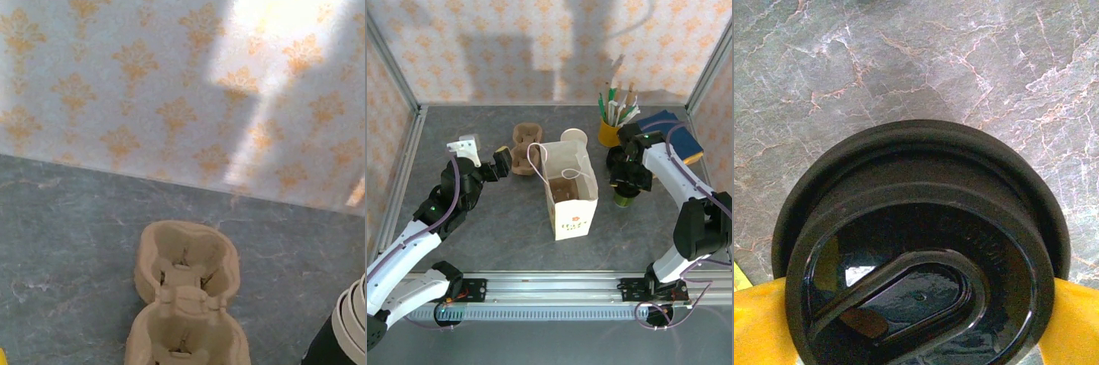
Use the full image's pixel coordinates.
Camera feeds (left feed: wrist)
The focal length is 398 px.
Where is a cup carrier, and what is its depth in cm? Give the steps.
Pixel: (184, 325)
Opposite edges: (134, 321), (245, 333)
Size in the image = √((245 − 134)² + (333 − 321)²) = 112 px
Physical size ≈ 10.1 cm
Depth = focal length × physical size / size in the image = 398 × 10.1 / 112 = 35.9 cm
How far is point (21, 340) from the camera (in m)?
0.371
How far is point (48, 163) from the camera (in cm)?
56.5
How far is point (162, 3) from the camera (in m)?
0.470
